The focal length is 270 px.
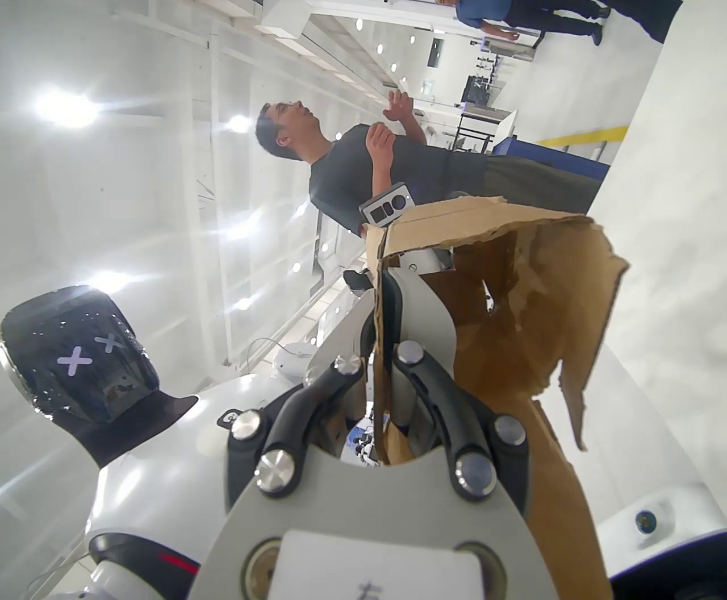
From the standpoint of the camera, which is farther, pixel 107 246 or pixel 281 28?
pixel 281 28

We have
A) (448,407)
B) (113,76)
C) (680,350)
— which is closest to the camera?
(448,407)

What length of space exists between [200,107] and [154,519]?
4389 mm

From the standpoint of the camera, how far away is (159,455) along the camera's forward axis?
0.31 m

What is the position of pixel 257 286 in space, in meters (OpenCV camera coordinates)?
(-2.057, 0.027, 4.719)

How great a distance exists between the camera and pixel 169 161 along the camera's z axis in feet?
10.18

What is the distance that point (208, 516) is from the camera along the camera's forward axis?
266mm

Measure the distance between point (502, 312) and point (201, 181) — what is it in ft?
14.25

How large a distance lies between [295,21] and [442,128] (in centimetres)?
357.5

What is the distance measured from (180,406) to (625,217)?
2.635 ft

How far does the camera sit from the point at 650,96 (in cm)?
48.3

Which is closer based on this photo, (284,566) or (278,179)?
(284,566)

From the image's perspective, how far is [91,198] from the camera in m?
2.52

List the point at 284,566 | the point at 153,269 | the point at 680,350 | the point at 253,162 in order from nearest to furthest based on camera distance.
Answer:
the point at 284,566 < the point at 680,350 < the point at 153,269 < the point at 253,162

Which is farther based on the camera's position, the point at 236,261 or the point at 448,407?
the point at 236,261

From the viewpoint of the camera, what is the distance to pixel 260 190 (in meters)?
4.34

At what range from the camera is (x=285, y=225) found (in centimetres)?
503.0

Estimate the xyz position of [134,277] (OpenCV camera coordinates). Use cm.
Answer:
(-286.2, -8.5, 301.6)

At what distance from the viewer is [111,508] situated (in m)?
0.27

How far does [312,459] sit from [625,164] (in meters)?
0.74

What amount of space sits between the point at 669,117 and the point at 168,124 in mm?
4245

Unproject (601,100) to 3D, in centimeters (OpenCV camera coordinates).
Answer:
(180.7, -148.2, 208.7)

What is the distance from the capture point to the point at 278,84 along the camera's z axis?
13.687ft
